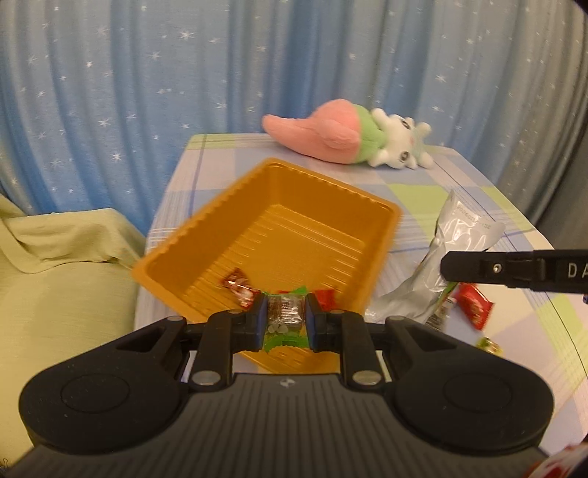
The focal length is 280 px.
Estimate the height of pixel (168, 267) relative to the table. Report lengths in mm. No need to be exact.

Roughly 44 mm

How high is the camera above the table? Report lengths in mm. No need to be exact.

Roughly 266 mm

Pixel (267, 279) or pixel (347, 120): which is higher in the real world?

Pixel (347, 120)

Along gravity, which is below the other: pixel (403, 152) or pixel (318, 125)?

Pixel (403, 152)

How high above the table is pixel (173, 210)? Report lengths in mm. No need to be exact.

Roughly 0 mm

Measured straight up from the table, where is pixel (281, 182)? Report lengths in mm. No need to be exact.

Roughly 43 mm

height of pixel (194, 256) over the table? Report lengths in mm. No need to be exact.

Roughly 32 mm

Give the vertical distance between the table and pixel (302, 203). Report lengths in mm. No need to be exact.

Roughly 23 mm

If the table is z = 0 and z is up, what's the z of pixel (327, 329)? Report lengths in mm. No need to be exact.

Roughly 175 mm

